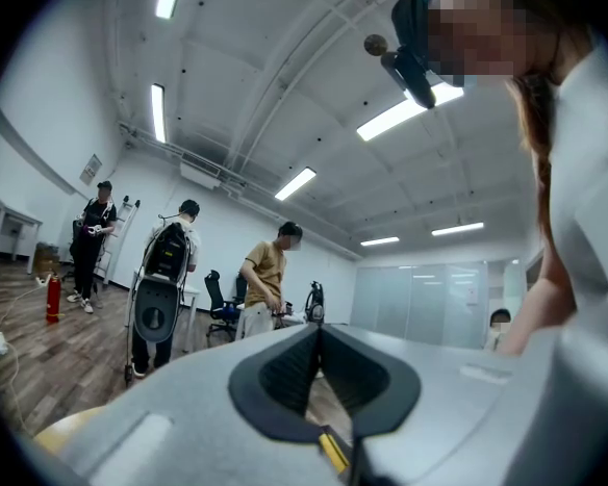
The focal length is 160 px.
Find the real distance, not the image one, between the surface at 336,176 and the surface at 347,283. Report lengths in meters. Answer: The real-world distance between the surface at 336,176 and the surface at 347,283 is approximately 3.47m.
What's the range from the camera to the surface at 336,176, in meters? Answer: From where the picture was taken, the surface at 336,176 is about 3.12m away.
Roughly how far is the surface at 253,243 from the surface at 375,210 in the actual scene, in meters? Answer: From the surface at 253,243 to the surface at 375,210 it is 3.21m.
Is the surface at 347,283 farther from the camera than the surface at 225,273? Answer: Yes
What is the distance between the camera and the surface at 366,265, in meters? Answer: Seen from the camera, the surface at 366,265 lies at a depth of 5.07m.
